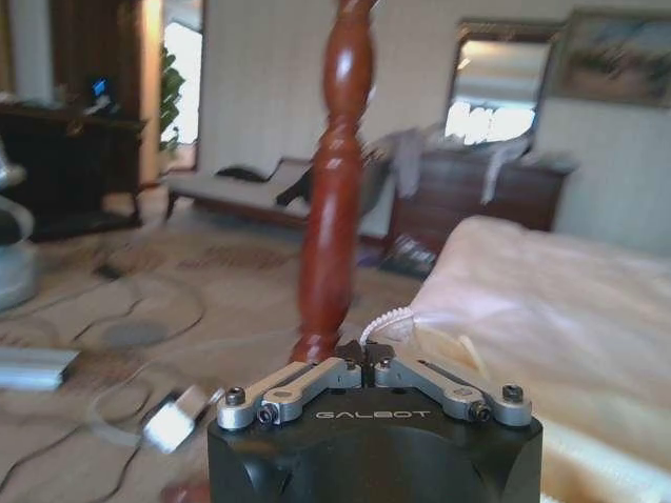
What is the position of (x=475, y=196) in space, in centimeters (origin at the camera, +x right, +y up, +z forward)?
(101.7, 40.1, 300.5)

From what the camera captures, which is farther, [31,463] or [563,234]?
[563,234]

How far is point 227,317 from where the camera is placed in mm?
1945

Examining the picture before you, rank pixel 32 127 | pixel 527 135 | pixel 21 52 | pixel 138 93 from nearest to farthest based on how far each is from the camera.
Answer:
pixel 32 127
pixel 527 135
pixel 21 52
pixel 138 93

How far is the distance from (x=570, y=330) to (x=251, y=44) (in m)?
4.019

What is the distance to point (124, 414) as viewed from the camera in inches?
48.09

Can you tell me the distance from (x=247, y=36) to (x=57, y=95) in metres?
1.802

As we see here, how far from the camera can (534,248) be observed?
1.263 meters

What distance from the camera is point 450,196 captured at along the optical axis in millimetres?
3065

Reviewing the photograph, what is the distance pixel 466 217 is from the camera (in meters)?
3.049

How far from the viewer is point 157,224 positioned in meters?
3.416

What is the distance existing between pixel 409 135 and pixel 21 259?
2489 millimetres

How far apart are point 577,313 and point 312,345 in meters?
0.445

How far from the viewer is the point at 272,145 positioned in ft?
13.117

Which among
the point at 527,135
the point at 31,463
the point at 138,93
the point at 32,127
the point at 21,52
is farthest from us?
the point at 138,93

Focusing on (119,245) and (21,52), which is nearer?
(119,245)

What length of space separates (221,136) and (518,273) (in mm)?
3789

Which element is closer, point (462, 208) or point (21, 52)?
point (462, 208)

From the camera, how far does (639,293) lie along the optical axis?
0.908 m

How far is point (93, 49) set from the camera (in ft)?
12.993

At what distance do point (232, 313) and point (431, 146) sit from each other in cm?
194.7

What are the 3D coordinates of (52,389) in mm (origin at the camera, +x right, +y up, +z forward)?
(-886, -434, 1286)

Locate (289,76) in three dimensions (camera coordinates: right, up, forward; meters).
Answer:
(-0.424, 1.609, 3.818)
